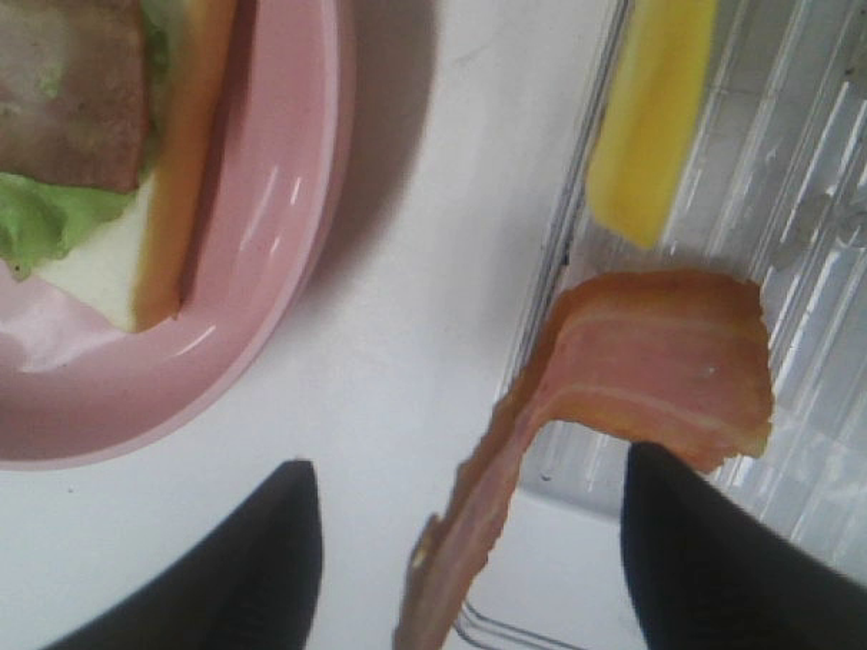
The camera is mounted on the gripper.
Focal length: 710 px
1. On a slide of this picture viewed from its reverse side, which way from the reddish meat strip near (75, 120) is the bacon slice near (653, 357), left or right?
Left.
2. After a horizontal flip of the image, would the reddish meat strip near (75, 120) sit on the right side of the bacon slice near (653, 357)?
Yes.
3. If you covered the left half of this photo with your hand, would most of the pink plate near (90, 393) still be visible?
No.
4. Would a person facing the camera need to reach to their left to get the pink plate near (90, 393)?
No.
